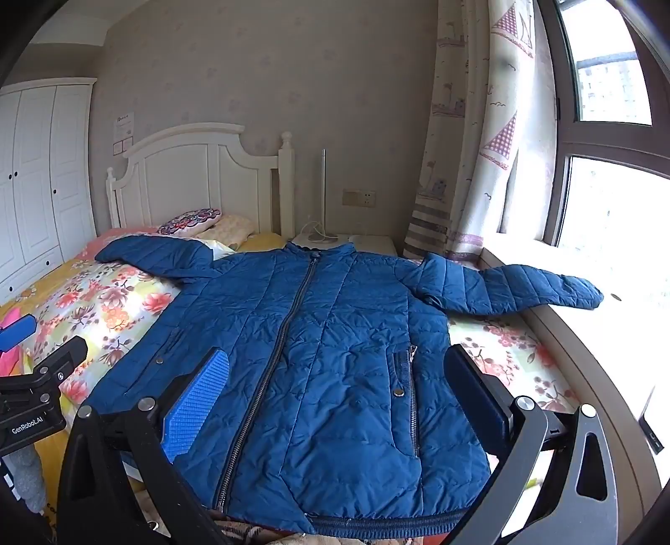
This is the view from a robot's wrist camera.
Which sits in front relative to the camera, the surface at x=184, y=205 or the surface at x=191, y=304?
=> The surface at x=191, y=304.
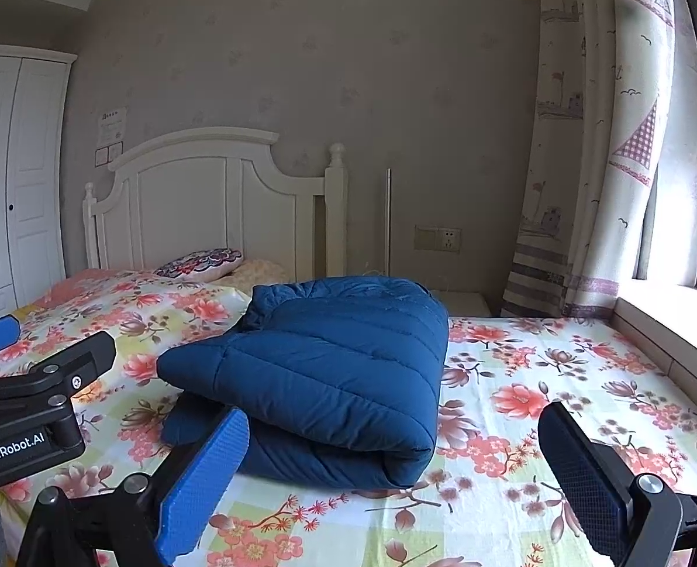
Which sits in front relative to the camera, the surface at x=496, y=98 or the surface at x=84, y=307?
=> The surface at x=84, y=307.
